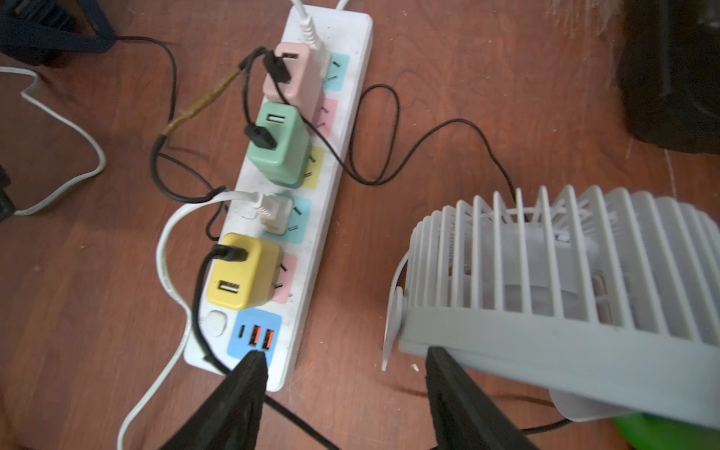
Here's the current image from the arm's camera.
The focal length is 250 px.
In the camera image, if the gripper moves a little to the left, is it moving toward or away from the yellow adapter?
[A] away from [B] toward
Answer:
B
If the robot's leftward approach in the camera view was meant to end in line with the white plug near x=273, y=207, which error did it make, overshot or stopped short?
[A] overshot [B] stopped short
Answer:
B
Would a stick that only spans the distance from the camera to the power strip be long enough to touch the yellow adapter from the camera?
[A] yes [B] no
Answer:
A
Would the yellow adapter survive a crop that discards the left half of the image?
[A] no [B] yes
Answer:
A
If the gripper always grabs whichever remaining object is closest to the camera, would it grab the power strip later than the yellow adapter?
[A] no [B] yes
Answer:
B
